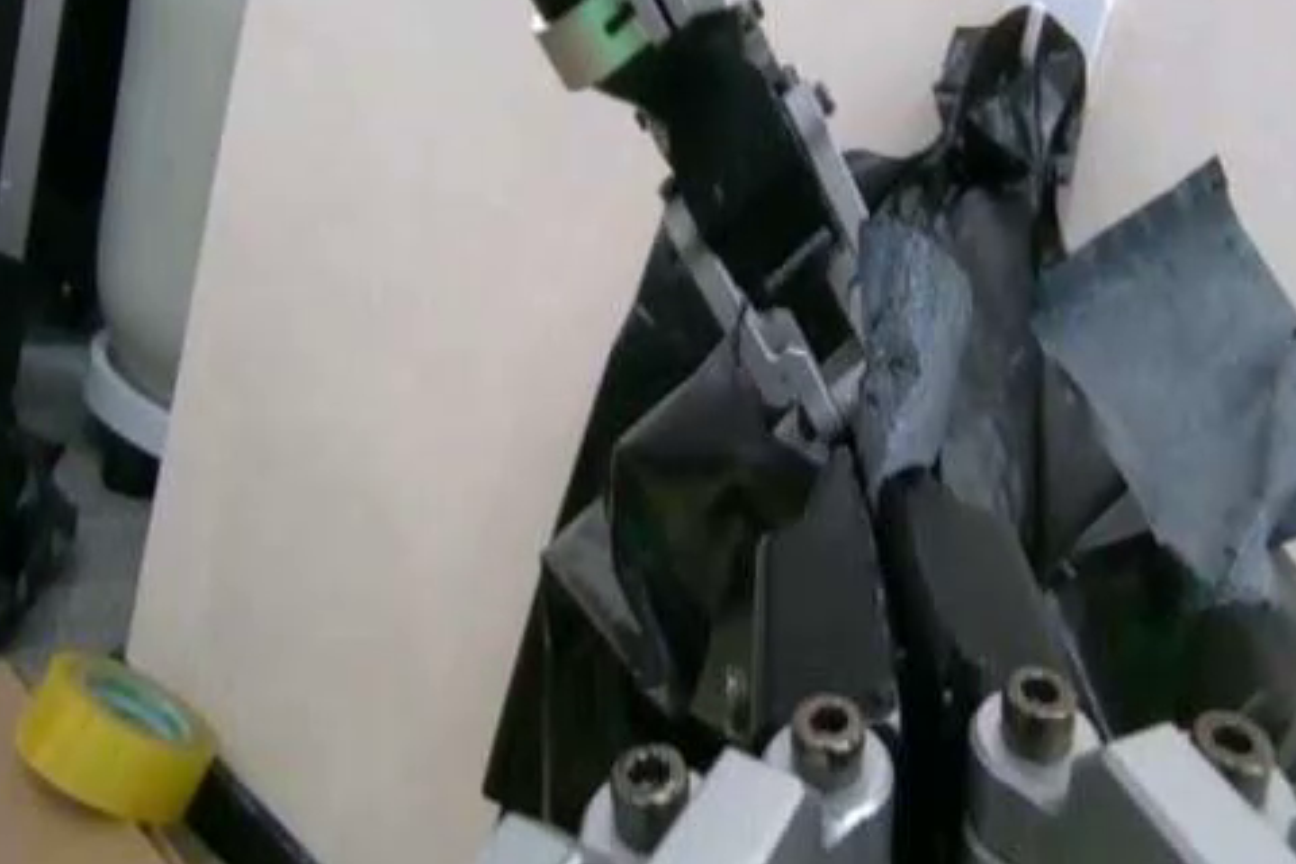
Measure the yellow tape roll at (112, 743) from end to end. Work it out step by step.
Physical size ~ 10.6 cm
Edges: (80, 802), (149, 677)
Apparent size = sqrt((149 - 80)**2 + (802 - 677)**2) = 143 px
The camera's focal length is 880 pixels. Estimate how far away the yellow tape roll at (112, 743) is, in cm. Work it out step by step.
Distance = focal length * physical size / apparent size = 880 * 10.6 / 143 = 65.2 cm
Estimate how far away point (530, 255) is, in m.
0.581
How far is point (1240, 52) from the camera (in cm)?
41.3
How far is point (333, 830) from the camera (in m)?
0.665
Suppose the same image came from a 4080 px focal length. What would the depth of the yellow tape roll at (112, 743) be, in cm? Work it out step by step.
Distance = focal length * physical size / apparent size = 4080 * 10.6 / 143 = 302.4 cm
